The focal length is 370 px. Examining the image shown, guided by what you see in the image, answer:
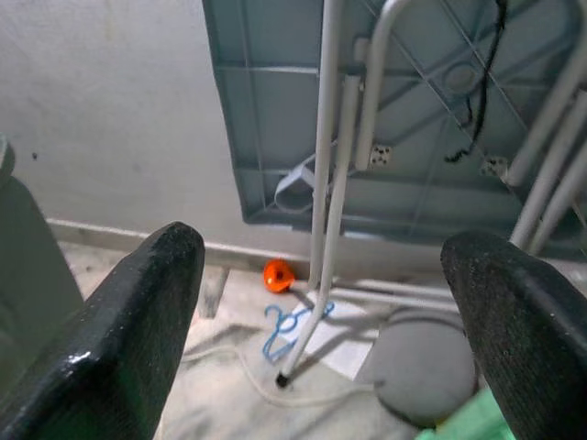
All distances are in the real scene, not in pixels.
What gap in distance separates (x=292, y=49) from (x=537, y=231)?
546 mm

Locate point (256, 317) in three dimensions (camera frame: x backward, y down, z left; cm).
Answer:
(-103.2, 28.1, 10.6)

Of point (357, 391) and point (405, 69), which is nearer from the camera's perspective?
point (405, 69)

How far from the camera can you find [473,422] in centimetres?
50.5

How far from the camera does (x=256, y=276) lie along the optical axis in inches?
44.93

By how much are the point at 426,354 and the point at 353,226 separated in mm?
328

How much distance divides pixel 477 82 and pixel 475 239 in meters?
0.55

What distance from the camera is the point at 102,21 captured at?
0.76 m

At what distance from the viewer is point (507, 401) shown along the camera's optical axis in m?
0.07

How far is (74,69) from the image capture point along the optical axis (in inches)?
33.15

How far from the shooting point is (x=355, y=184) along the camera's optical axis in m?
0.73

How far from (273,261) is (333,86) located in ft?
2.11

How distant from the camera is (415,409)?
2.623 feet

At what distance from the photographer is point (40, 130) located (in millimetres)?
980

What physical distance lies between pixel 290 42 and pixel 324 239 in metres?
0.40

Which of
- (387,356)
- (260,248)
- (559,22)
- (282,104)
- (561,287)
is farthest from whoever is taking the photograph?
(260,248)

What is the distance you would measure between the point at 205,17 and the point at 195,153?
0.41 m

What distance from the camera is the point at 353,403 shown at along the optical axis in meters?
0.87

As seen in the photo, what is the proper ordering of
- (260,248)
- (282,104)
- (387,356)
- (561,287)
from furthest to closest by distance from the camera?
(260,248)
(387,356)
(282,104)
(561,287)

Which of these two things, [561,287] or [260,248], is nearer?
[561,287]

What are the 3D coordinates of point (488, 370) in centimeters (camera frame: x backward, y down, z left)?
(-8.0, 3.3, -4.2)

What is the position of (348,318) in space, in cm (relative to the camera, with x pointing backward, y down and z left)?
(-102.2, 28.1, -15.0)

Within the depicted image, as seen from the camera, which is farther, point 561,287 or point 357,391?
point 357,391
